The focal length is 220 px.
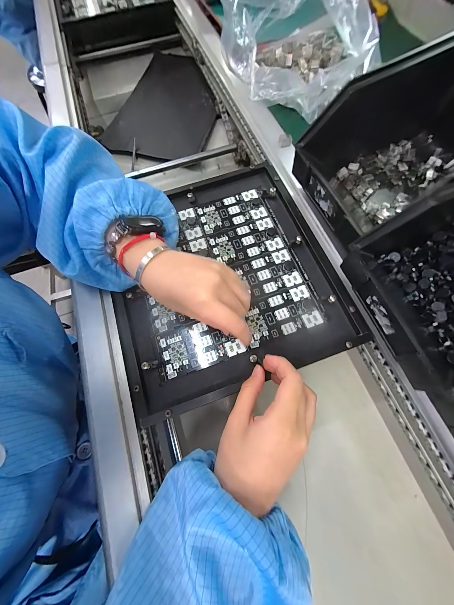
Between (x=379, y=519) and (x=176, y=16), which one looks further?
(x=176, y=16)

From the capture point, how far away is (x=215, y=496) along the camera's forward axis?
0.480ft

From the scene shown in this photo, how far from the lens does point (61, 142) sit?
23.0 centimetres

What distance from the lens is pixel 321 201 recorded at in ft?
0.87

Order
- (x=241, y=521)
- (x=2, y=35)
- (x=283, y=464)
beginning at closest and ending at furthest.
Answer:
(x=241, y=521) < (x=283, y=464) < (x=2, y=35)

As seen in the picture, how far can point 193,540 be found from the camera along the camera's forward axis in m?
0.14

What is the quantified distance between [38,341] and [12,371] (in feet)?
0.17

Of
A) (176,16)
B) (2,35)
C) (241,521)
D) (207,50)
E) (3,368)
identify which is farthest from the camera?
(2,35)

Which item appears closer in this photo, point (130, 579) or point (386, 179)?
point (130, 579)

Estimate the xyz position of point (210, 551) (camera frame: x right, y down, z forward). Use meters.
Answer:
(-0.011, 0.161, 0.144)

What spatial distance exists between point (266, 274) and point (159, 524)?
0.26 metres

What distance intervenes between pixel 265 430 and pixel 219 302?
0.10m

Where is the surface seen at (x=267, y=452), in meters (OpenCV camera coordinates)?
(0.029, 0.107, 0.159)

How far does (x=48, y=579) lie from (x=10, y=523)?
0.795 feet

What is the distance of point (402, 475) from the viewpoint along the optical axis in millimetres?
305

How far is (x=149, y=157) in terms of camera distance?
50.9 centimetres

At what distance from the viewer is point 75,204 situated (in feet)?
0.71

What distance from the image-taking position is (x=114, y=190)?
0.23 m

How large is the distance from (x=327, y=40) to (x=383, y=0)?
185mm

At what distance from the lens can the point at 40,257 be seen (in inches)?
14.94

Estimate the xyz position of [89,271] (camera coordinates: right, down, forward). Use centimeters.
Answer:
(-15.1, -3.4, 24.5)

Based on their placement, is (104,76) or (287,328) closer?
(287,328)

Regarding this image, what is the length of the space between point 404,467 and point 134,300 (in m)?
0.43
